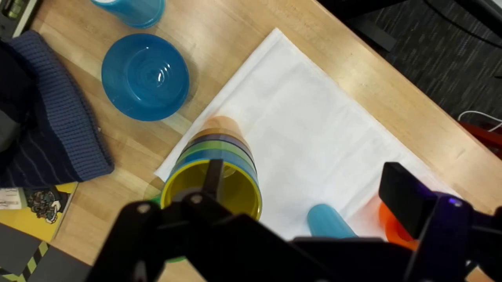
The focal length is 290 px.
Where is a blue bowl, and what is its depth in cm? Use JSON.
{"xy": [145, 78], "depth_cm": 44.6}
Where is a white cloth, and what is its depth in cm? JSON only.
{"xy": [323, 147], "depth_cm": 49.0}
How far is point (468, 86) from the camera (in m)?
1.46
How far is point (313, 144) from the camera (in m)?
0.49
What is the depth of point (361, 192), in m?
0.52
